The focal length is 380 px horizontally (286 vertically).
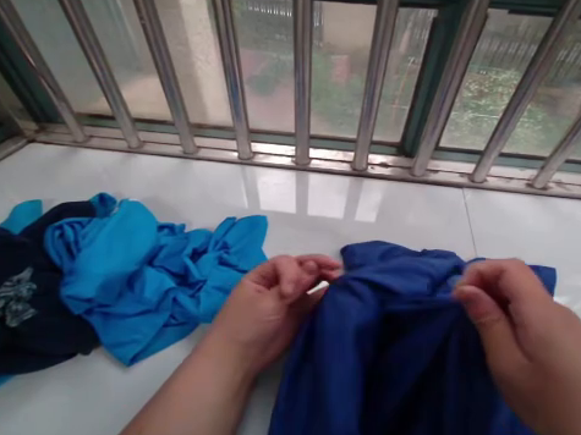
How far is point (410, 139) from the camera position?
2.094 ft

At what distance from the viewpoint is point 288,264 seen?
37.2 cm

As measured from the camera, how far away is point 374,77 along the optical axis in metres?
0.47

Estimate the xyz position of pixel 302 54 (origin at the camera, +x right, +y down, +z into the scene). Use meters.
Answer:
(0.013, -0.278, 0.452)

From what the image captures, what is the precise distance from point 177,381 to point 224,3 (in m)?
0.51

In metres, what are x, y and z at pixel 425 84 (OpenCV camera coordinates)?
(0.207, -0.270, 0.530)

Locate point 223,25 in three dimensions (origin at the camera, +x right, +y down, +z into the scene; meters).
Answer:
(-0.085, -0.318, 0.441)

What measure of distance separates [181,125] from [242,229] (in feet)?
0.86

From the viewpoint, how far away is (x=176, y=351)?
440 millimetres

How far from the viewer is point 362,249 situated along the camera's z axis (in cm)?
49.7

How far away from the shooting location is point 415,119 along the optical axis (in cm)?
59.8

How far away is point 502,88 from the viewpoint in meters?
4.12

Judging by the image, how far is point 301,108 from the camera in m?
0.54

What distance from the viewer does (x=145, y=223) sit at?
0.48 metres
